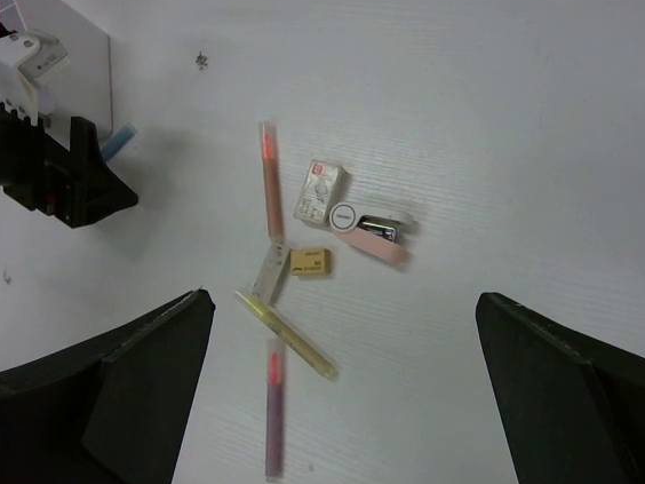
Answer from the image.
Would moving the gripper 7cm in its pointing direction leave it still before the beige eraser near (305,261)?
yes

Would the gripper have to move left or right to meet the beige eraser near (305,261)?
left

